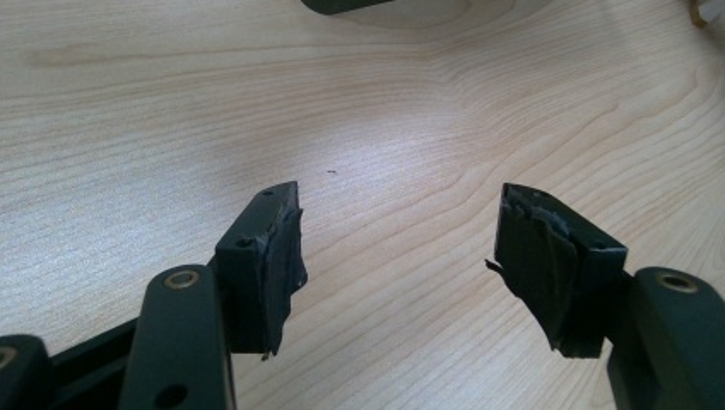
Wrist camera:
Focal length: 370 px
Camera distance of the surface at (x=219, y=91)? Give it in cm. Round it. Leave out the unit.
15

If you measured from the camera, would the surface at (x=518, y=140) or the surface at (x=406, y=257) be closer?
surface at (x=406, y=257)

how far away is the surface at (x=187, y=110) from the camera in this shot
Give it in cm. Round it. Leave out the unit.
14

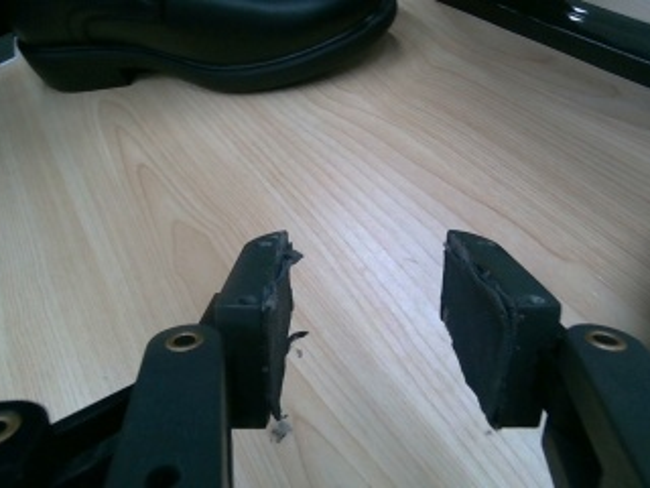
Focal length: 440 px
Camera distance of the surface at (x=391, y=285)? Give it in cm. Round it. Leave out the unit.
20

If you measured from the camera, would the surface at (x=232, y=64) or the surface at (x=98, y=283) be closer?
surface at (x=98, y=283)

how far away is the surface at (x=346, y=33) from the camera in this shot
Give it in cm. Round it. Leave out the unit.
26

